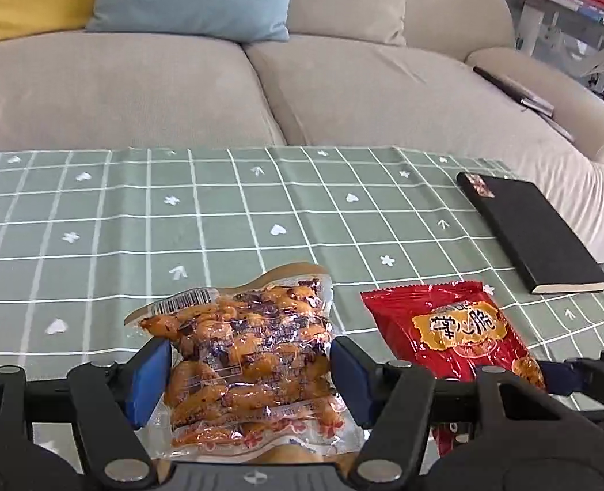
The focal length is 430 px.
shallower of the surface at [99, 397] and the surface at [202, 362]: the surface at [99, 397]
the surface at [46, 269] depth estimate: 298 mm
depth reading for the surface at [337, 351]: 134 mm
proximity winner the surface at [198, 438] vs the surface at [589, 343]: the surface at [198, 438]
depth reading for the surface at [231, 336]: 143 mm
